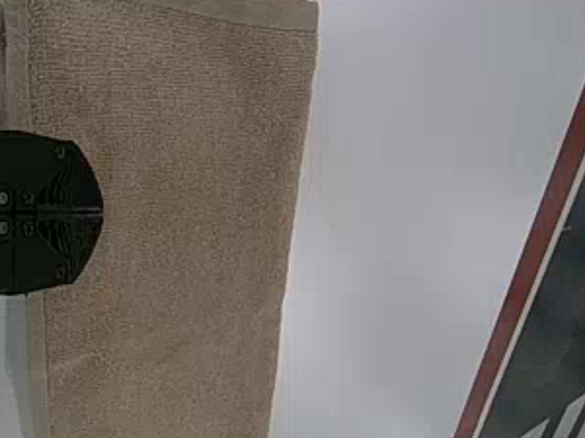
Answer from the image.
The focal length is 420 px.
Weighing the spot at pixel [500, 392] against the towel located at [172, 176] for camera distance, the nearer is the towel located at [172, 176].
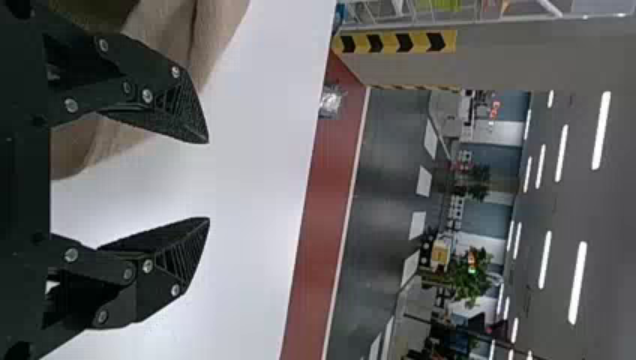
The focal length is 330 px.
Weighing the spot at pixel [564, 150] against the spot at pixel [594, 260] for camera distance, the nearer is the spot at pixel [594, 260].
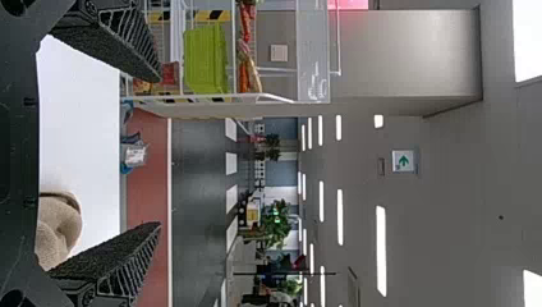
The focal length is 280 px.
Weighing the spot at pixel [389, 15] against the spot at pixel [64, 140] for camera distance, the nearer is the spot at pixel [64, 140].
